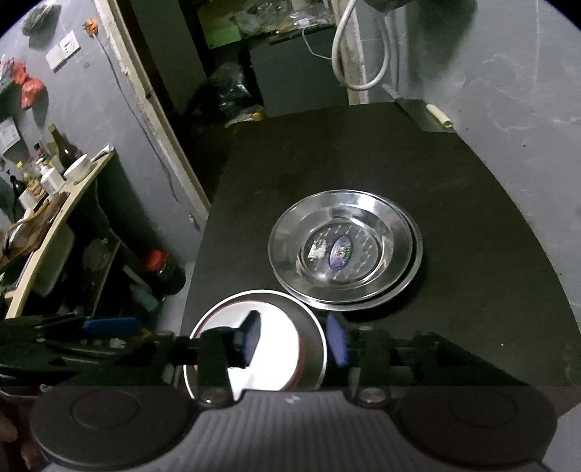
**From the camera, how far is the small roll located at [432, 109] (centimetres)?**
48.1 centimetres.

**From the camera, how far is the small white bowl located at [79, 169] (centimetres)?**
71.9 centimetres.

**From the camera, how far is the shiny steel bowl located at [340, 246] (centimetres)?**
31.1 centimetres.

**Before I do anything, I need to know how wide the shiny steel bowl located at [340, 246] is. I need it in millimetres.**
159 millimetres.

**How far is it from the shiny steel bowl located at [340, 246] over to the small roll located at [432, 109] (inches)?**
17.3 inches.

